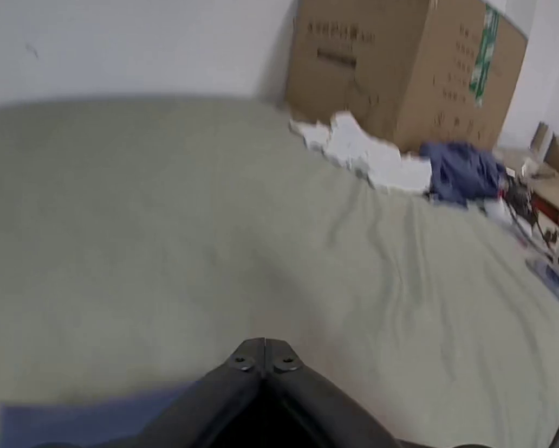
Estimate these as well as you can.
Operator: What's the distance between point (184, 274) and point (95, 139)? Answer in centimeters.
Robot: 42.9
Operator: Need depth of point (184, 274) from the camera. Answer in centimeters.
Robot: 31.2
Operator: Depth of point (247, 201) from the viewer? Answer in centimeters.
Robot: 45.5
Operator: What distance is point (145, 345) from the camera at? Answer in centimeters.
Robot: 23.5
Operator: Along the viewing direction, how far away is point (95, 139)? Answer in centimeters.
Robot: 54.5
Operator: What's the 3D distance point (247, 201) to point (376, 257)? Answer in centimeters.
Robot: 20.3
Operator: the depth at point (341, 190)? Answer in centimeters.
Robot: 54.4
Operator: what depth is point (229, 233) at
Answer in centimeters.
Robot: 38.4
